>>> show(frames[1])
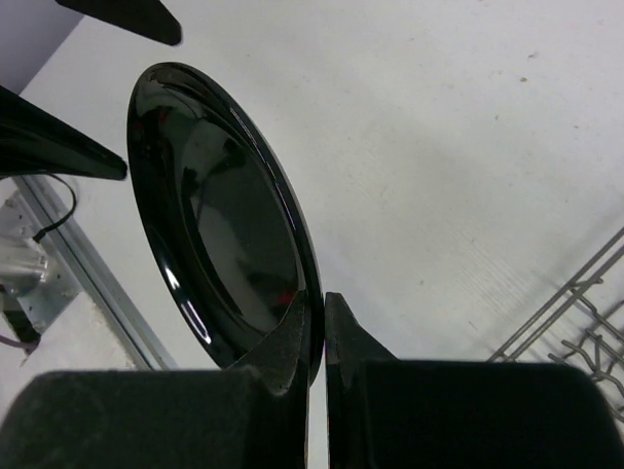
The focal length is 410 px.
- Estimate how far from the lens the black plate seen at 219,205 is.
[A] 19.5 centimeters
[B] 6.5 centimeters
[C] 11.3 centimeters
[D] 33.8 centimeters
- [A]
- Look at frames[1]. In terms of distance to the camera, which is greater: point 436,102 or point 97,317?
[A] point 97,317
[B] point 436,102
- [A]
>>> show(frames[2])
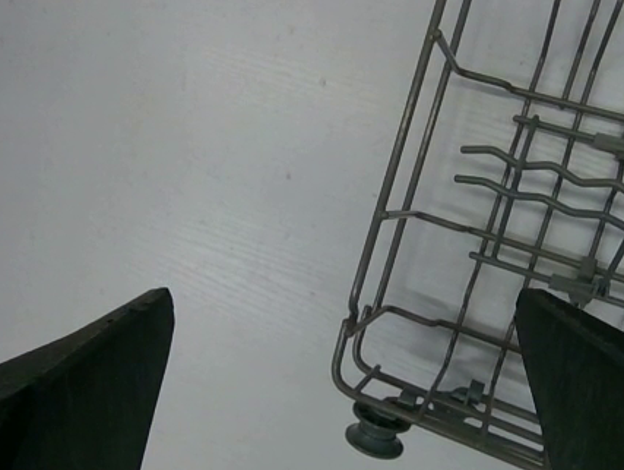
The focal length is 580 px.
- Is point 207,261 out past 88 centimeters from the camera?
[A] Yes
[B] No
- [B]
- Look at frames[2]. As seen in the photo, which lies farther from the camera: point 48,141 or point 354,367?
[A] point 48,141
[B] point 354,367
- [A]
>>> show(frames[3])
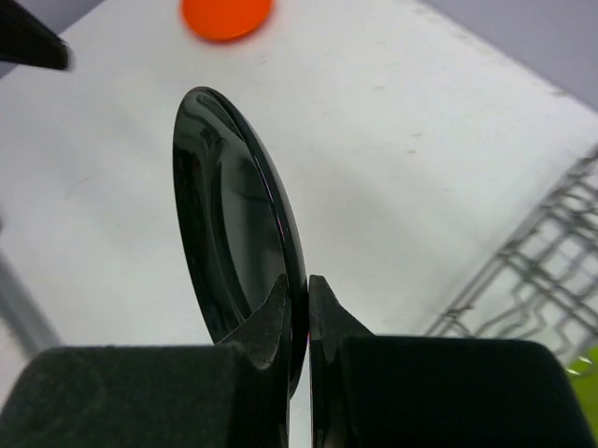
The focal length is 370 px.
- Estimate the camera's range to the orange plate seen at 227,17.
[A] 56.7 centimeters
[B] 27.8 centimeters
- [A]
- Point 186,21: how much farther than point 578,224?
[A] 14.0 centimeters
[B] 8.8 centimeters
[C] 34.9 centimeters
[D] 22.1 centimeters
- [A]
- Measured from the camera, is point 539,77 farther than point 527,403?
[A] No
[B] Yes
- [B]
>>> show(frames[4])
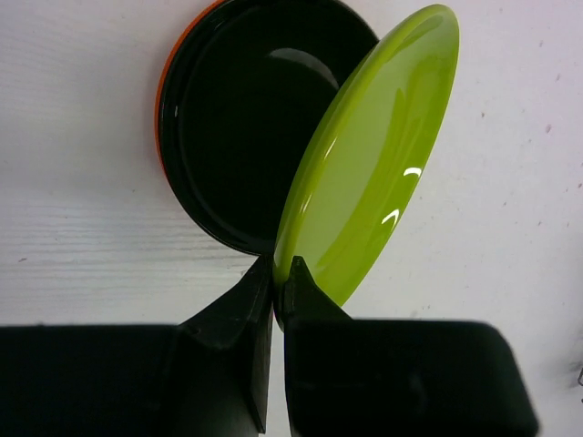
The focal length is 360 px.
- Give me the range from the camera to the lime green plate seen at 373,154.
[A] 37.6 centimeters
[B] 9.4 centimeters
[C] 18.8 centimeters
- [C]
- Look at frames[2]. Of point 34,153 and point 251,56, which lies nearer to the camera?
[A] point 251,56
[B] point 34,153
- [A]
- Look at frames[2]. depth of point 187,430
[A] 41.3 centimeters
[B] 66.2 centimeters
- [A]
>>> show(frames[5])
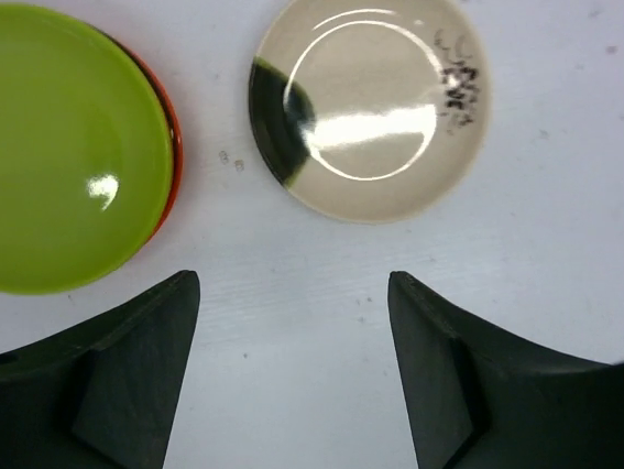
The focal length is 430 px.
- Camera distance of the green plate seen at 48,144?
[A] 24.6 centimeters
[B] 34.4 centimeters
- [A]
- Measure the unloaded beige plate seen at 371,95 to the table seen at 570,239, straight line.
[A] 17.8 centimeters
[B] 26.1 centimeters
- [A]
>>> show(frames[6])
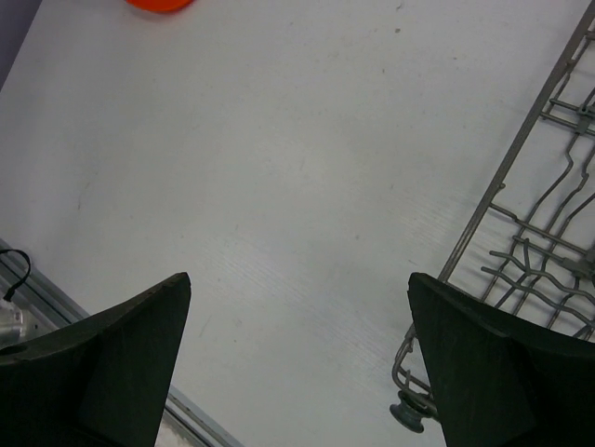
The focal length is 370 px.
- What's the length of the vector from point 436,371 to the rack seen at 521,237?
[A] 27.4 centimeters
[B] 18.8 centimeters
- [A]
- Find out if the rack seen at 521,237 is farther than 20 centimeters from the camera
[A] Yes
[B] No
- [A]
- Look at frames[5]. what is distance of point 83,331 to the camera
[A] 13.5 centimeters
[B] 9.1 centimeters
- [B]
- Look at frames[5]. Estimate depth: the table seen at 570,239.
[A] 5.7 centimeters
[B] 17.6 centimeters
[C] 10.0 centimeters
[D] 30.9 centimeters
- [D]
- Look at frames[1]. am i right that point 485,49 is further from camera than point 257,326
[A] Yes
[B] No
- [A]
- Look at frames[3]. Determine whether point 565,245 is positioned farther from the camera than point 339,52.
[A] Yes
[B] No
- [B]
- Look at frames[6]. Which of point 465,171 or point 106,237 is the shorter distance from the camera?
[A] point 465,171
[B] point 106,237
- [A]
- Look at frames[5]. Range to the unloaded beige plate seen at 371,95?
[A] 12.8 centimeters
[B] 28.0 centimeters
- [B]
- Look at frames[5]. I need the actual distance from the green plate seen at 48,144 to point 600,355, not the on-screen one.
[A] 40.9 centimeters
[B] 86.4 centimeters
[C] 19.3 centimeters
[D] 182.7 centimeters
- [A]
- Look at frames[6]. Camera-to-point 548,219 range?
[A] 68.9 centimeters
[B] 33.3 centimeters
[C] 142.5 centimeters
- [B]
